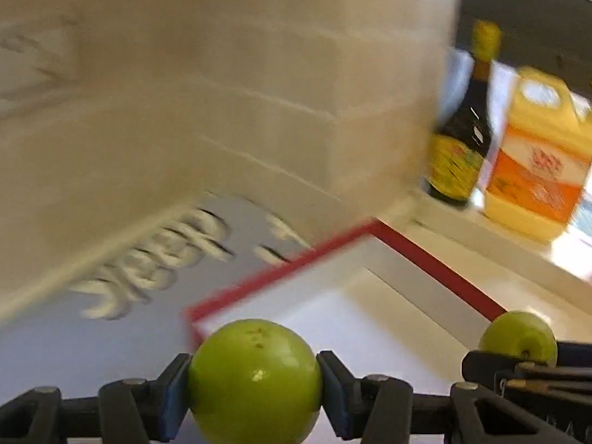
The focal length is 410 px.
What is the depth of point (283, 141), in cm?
39.8
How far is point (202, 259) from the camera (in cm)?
43.3
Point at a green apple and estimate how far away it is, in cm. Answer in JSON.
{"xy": [517, 333], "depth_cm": 15.7}
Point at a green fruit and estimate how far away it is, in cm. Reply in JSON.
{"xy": [254, 376], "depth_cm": 11.7}
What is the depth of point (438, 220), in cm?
55.8
